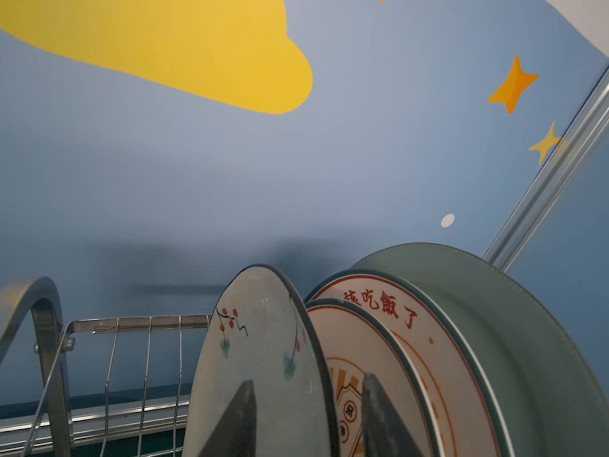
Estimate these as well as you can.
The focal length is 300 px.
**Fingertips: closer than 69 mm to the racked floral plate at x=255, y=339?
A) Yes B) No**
B

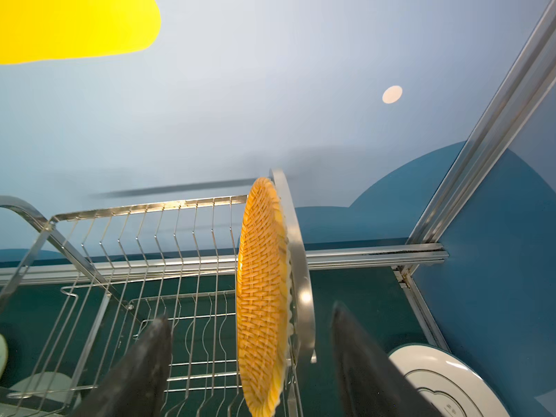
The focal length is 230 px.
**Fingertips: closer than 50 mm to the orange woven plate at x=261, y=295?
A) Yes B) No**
B

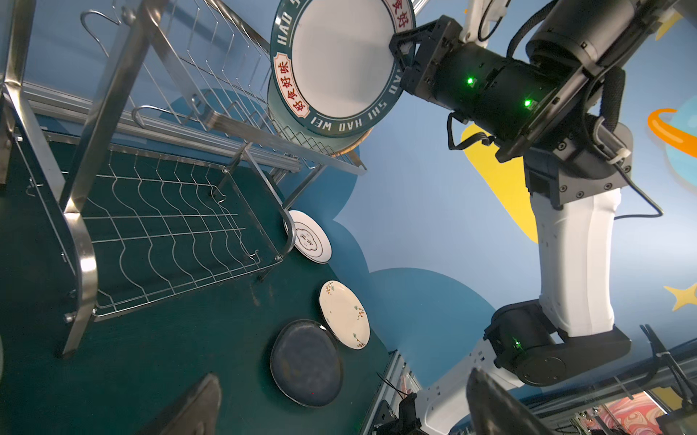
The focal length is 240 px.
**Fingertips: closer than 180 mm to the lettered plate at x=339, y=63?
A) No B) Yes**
A

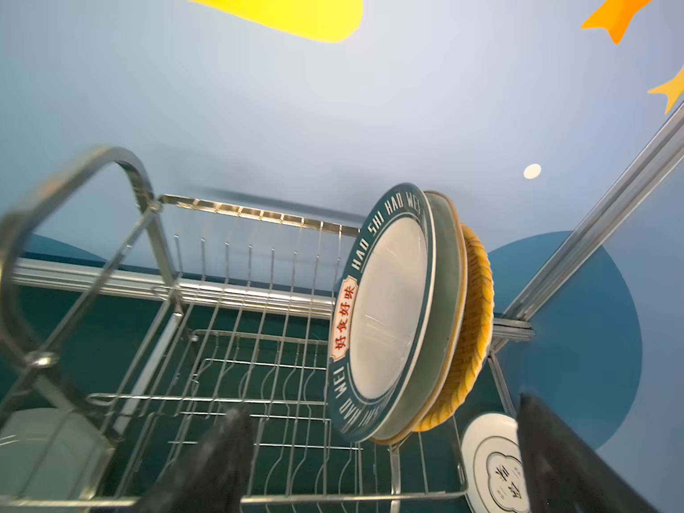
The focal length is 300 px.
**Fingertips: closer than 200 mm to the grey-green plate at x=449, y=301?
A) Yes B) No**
A

